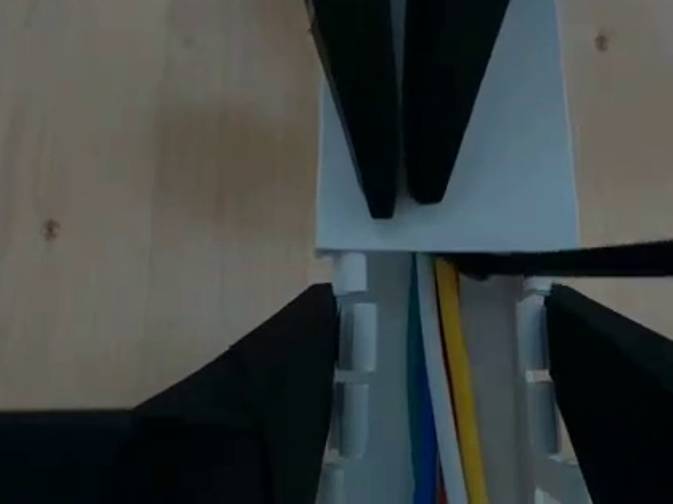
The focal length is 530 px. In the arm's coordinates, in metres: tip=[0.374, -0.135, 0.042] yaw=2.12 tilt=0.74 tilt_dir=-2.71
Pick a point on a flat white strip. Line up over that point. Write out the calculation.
Flat white strip: at (487, 167)
Going straight down, the gripper lands at: (424, 319)
Error right in the picture ≈ 0.006 m
Error up in the picture ≈ 0.021 m
Picture right, in the arm's axes = (cos(yaw), sin(yaw)) = (cos(2.12), sin(2.12)) = (-0.522, 0.853)
Picture up, in the arm's axes = (-sin(yaw), cos(yaw)) = (-0.853, -0.522)
Move = error right × picture right + error up × picture up = 0.006 × (-0.522, 0.853) + 0.021 × (-0.853, -0.522) = (-0.021, -0.006) m
Target = tip + move = (0.374, -0.135) + (-0.021, -0.006) = (0.353, -0.141) m
Length of the move = √((-0.021)² + (-0.006)²) = 0.022 m
Lined up already (within 0.02 m)? 0.022 ≥ 0.02, so no
